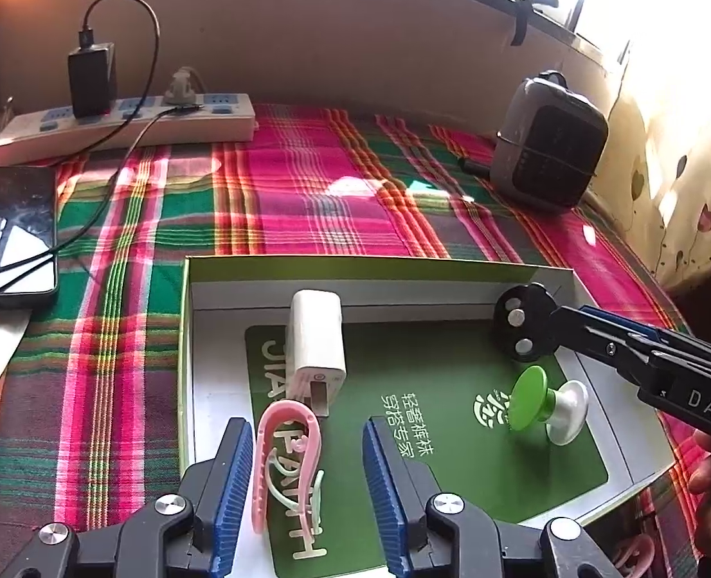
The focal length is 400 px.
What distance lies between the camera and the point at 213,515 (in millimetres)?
67

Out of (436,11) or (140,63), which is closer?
(140,63)

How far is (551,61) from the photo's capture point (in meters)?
0.48

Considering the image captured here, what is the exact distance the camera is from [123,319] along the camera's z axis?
0.558 feet

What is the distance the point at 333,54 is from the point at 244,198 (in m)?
0.30

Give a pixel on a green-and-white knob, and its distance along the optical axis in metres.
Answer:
(547,404), 0.168 metres

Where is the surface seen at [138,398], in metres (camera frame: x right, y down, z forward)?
(-0.092, 0.046, 0.146)

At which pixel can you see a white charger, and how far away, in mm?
[317,350], 147 mm

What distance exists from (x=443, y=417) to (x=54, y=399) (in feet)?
0.59

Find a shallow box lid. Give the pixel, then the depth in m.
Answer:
[370,266], 0.196 m

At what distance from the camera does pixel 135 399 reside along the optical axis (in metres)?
0.14

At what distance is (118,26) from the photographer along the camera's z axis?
0.34 meters

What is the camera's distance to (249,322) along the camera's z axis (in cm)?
18.8

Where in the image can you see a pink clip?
(287, 456)

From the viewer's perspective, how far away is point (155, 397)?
0.488 feet

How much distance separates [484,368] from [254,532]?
5.74 inches

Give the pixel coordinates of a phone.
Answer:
(0, 237)

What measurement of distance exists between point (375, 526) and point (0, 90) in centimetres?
62.4

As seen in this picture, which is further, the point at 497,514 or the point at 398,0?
the point at 398,0

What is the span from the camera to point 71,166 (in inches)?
10.19

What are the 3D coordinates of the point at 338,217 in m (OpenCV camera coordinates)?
(-0.011, -0.050, 0.275)

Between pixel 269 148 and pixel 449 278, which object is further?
pixel 269 148

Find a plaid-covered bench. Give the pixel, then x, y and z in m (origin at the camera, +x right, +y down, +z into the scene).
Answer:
(306, 192), at (-0.036, -0.073, 0.291)
